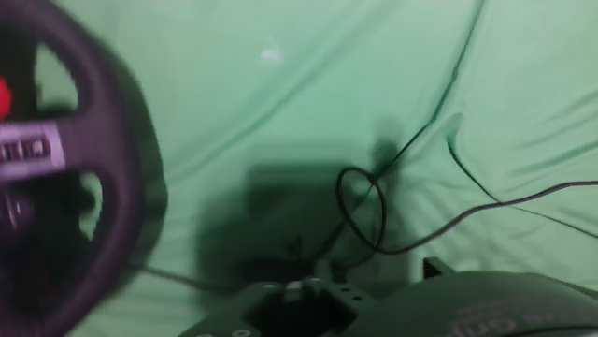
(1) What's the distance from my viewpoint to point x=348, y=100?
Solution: 41 cm
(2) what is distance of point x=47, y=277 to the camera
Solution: 32 cm
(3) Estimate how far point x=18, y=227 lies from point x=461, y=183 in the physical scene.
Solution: 38 cm
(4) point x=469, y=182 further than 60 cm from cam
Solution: no
